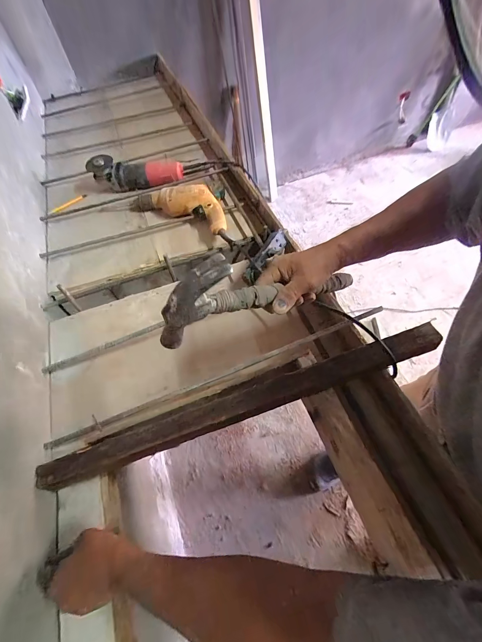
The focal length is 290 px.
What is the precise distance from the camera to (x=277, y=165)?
2185 millimetres

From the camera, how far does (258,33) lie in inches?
58.58

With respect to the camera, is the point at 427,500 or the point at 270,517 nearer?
the point at 427,500

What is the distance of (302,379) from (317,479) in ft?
2.88

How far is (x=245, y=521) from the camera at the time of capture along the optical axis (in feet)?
3.48

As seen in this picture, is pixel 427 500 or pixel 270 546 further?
pixel 270 546

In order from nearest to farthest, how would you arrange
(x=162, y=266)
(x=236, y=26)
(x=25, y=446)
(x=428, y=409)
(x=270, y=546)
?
(x=25, y=446), (x=428, y=409), (x=162, y=266), (x=270, y=546), (x=236, y=26)

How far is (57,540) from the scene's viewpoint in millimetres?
435

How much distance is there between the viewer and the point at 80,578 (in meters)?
0.34

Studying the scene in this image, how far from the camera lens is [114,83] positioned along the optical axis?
136.5 centimetres

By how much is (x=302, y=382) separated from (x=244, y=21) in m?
1.77

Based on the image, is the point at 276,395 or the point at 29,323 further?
the point at 29,323

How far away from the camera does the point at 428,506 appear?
41.8 cm

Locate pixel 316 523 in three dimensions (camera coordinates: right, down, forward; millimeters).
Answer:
(276, 740, 1051)

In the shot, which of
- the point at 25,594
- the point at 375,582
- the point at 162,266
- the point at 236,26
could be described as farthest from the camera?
the point at 236,26

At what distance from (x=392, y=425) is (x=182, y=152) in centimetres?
102.9

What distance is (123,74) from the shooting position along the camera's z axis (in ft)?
4.54

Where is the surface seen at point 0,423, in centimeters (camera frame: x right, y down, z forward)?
(-36.0, 15.3, 43.1)

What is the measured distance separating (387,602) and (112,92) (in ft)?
6.00

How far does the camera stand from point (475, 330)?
29.1 cm

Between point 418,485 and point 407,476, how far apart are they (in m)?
0.02

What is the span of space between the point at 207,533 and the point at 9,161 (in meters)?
1.33

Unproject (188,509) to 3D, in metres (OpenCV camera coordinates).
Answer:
(-0.197, 0.699, 1.069)
